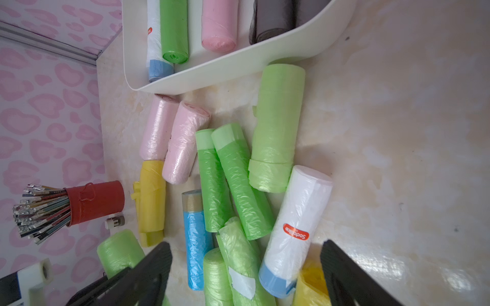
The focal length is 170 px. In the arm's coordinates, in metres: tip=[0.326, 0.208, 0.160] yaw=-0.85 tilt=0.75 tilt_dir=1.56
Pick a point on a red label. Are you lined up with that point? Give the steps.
Red label: pixel (293, 232)
Spot straight below the gripper: (301, 205)
Offset right in the picture ≈ -0.008 m
Offset up in the picture ≈ -0.029 m
Picture right, in the arm's axes = (cos(yaw), sin(yaw)) = (cos(-0.85), sin(-0.85)) = (0.660, -0.751)
Picture up, in the arm's axes = (-sin(yaw), cos(yaw)) = (0.751, 0.660)
Move = offset right × picture right + offset up × picture up = -0.008 × (0.660, -0.751) + (-0.029) × (0.751, 0.660) = (-0.027, -0.013) m
Target = tip + move = (0.326, 0.208) + (-0.027, -0.013) = (0.299, 0.195) m
Length of the move = √((-0.027)² + (-0.013)²) = 0.030 m
Lined up (within 0.02 m)? 0.030 ≥ 0.02, so no
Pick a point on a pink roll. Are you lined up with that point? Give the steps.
Pink roll: pixel (220, 11)
Spot straight below the gripper: (301, 205)
Offset right in the picture ≈ -0.100 m
Offset up in the picture ≈ 0.228 m
Picture right, in the arm's axes = (cos(yaw), sin(yaw)) = (cos(-0.85), sin(-0.85)) = (0.660, -0.751)
Picture up, in the arm's axes = (-sin(yaw), cos(yaw)) = (0.751, 0.660)
Move = offset right × picture right + offset up × picture up = -0.100 × (0.660, -0.751) + 0.228 × (0.751, 0.660) = (0.105, 0.226) m
Target = tip + move = (0.326, 0.208) + (0.105, 0.226) = (0.431, 0.434) m
Length of the move = √(0.105² + 0.226²) = 0.249 m
Lined up (within 0.02 m)? 0.249 ≥ 0.02, so no
